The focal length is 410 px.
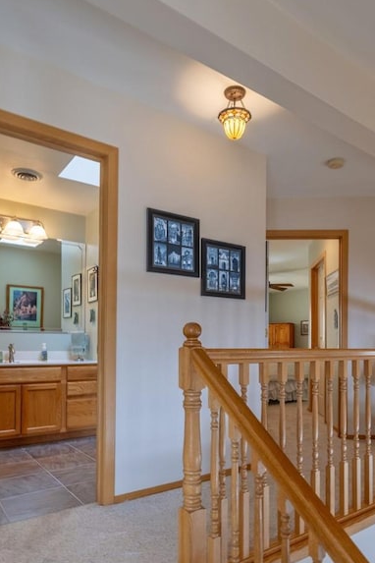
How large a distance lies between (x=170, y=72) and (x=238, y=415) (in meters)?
1.94

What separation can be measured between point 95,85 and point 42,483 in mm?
2571

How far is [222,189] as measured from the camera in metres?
3.10

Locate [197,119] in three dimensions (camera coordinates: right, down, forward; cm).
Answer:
(8, -105, 294)

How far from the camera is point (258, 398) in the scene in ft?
9.83

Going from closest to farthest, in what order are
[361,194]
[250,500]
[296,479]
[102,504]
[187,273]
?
[296,479]
[250,500]
[102,504]
[187,273]
[361,194]

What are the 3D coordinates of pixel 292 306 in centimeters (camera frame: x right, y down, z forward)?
(271, 68, 1042)

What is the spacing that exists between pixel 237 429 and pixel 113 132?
1.99 m

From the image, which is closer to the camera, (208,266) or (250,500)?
(250,500)

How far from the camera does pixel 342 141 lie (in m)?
3.18

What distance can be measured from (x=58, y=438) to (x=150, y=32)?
3796 millimetres

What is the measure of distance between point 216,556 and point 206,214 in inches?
85.9

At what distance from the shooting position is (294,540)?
1636mm

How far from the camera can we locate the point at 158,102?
9.10 ft

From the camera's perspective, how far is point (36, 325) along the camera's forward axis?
195 inches

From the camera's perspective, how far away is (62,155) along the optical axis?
11.6ft

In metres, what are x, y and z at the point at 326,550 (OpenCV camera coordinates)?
(0.35, 0.68, 0.93)

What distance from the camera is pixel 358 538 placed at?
6.17ft

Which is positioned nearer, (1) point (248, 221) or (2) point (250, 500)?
(2) point (250, 500)

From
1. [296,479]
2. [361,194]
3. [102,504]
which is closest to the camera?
[296,479]

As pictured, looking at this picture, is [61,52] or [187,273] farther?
[187,273]

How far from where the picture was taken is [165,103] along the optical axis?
9.12ft

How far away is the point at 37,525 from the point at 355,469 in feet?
5.55
